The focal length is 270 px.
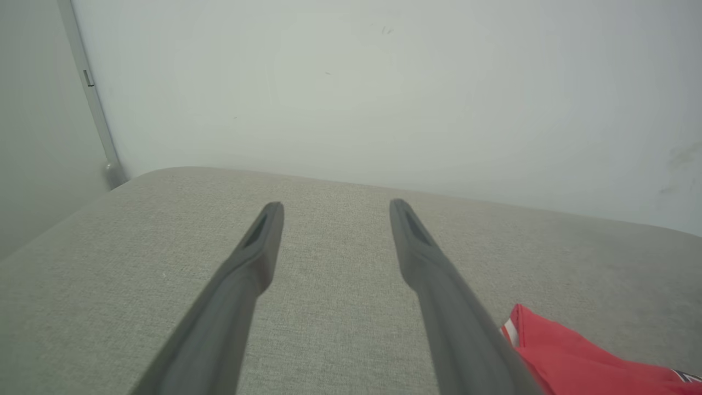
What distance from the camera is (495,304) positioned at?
0.871 feet

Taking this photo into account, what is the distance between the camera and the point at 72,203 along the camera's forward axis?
0.61m

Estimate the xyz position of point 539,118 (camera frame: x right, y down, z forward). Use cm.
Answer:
(41.4, -15.1, 57.7)

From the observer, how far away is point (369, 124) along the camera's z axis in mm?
616

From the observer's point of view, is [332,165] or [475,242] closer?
[475,242]

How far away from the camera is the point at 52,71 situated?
0.53 meters

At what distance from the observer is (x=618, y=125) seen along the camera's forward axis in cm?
56.8

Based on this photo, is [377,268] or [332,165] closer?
[377,268]

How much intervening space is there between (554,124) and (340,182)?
0.49 m

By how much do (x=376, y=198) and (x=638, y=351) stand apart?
0.34 metres

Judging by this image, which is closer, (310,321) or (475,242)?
(310,321)

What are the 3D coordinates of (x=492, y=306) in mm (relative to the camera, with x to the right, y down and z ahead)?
(142, 119, 263)

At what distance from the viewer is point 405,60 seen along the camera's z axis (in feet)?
1.80

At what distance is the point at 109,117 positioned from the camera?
2.192 feet

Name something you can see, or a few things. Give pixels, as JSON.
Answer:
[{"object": "garment", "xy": [576, 361]}]

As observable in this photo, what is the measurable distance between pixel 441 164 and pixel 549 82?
0.27 m

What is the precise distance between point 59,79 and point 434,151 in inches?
33.23

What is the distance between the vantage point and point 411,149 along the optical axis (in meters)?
0.63
